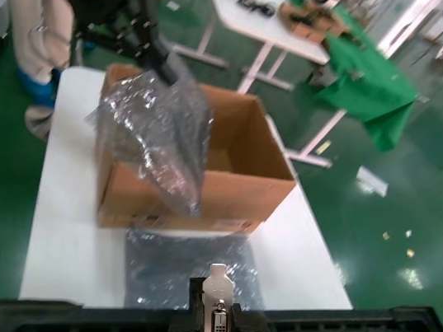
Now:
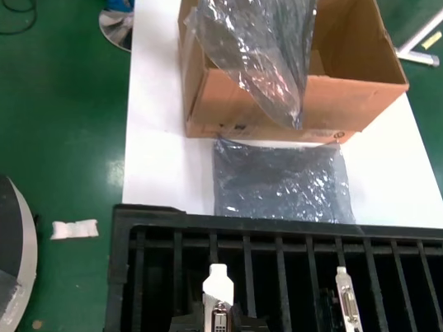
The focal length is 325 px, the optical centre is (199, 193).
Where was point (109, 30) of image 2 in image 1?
[34, 125]
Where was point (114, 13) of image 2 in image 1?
[42, 109]
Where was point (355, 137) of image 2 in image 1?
[260, 226]
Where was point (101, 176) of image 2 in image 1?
[8, 272]
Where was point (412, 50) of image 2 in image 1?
[308, 154]
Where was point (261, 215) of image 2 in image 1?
[172, 306]
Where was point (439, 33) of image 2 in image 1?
[328, 142]
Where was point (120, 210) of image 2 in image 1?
[3, 307]
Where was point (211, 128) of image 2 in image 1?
[123, 218]
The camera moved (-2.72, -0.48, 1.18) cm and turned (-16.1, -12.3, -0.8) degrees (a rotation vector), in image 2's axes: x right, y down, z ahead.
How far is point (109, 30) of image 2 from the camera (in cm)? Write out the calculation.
In image 1: (34, 125)
Lens distortion: small
Without the rotation = (34, 125) rotated by (16.1, 12.3, 0.8) degrees = (104, 29)
Disparity in x = 104 − 109 = -5 px, too small to triangulate
Depth ≈ 148.5 cm
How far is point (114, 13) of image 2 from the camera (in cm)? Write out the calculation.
In image 1: (42, 109)
Lens distortion: small
Without the rotation = (42, 109) rotated by (16.1, 12.3, 0.8) degrees = (110, 11)
Disparity in x = 110 − 114 = -4 px, too small to triangulate
Depth ≈ 153.4 cm
